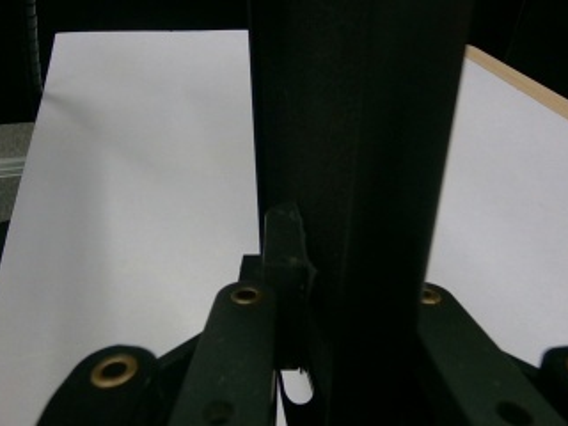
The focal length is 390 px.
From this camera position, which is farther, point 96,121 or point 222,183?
point 96,121

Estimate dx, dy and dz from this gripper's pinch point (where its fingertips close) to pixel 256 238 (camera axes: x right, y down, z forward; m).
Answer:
(-0.025, 0.009, 0.122)

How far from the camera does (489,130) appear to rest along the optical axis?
0.37 meters

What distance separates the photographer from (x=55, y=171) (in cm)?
26.4

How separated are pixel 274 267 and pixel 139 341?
0.13 meters

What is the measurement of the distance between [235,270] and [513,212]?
206 millimetres

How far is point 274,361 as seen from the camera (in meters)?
0.06

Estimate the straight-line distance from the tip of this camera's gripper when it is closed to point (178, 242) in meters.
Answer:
0.13

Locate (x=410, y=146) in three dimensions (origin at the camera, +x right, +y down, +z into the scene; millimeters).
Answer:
(15, -8, 46)

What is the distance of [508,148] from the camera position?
0.35 meters

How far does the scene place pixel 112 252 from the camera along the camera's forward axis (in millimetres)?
216

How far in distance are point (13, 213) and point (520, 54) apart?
66.31 inches

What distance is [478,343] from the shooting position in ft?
0.21

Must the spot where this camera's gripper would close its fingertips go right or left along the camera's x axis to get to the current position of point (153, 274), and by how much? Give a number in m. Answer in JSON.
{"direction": "left", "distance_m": 0.079}

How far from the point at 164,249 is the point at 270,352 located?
173 mm

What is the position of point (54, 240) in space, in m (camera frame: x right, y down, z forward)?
(-0.131, 0.016, 0.218)

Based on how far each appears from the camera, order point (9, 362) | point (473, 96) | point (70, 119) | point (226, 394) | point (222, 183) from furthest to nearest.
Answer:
point (473, 96), point (70, 119), point (222, 183), point (9, 362), point (226, 394)

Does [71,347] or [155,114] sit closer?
[71,347]

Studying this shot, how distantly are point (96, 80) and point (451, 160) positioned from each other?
0.33 meters

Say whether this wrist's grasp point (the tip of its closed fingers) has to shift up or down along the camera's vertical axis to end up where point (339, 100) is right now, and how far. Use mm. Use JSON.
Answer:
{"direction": "up", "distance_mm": 22}

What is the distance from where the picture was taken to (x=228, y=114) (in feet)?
1.12

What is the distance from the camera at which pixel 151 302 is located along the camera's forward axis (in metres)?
0.20

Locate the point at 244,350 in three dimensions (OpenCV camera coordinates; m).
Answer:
(-0.006, 0.022, 0.062)

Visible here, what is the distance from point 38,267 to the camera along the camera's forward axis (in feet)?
0.67

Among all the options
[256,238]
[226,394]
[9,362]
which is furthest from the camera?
[256,238]

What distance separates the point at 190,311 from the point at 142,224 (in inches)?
2.78
